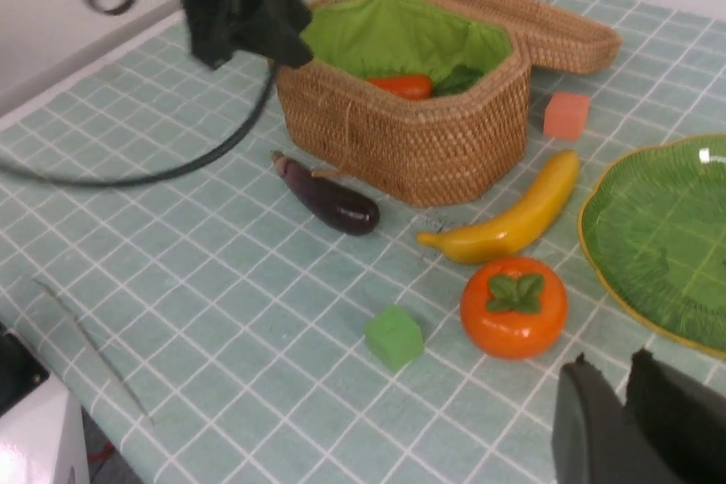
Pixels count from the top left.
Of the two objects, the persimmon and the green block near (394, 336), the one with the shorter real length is the green block.
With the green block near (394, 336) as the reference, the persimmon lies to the right in the picture.
